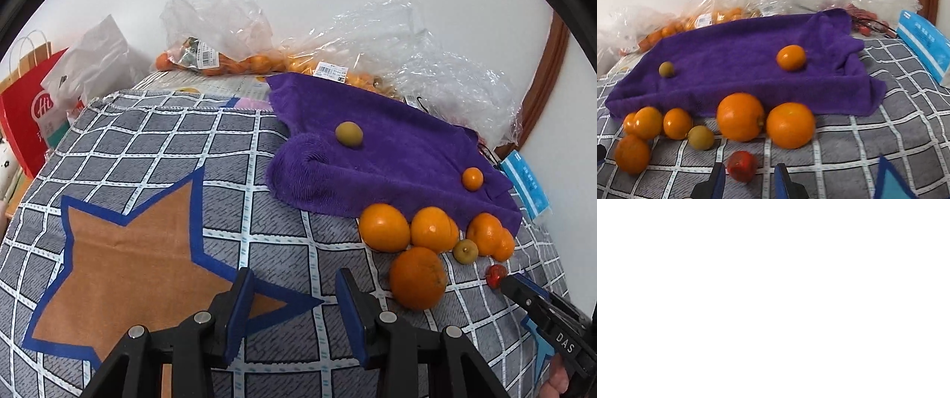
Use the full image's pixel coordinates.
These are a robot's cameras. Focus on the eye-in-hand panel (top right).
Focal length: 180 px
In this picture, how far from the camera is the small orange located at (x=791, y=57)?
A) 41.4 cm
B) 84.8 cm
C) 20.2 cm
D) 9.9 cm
C
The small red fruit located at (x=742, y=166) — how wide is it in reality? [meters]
0.025 m
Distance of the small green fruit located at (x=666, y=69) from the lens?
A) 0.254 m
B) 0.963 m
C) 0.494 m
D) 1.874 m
A
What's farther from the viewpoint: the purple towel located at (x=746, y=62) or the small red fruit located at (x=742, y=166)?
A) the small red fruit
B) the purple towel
B
